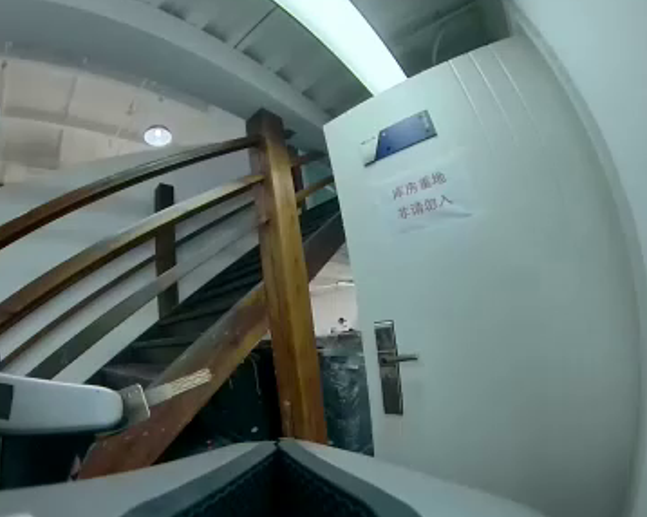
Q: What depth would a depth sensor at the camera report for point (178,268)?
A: 831 millimetres
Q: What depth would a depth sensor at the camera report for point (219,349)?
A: 967 millimetres
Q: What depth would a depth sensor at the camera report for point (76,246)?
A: 1641 millimetres
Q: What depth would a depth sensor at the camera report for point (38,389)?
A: 85 millimetres
